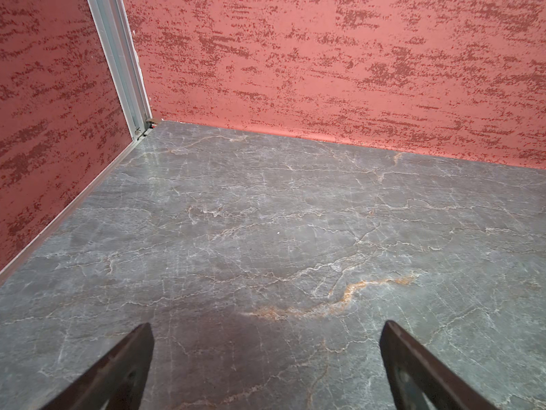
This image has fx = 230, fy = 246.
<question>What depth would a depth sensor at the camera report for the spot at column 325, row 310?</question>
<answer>Approximately 20.7 cm.</answer>
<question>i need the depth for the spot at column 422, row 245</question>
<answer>That's 27.0 cm.</answer>
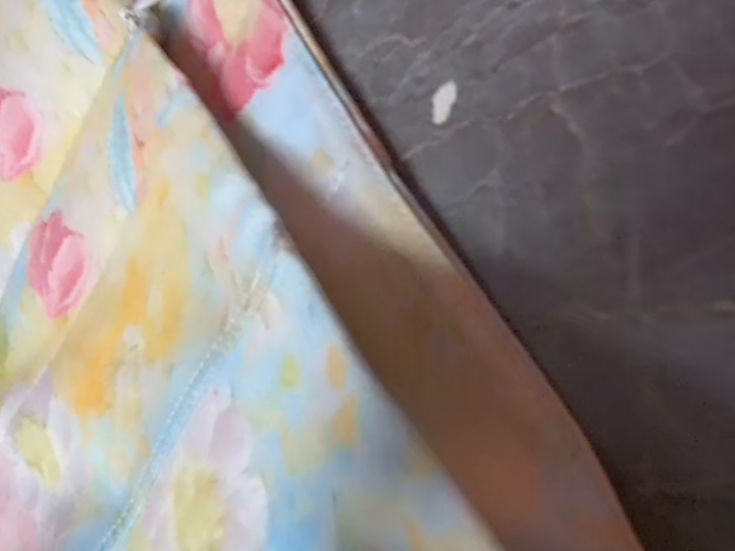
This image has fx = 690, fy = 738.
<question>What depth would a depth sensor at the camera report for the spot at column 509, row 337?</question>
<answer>Approximately 12.3 cm.</answer>
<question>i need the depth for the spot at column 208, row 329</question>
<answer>That's 15.4 cm.</answer>
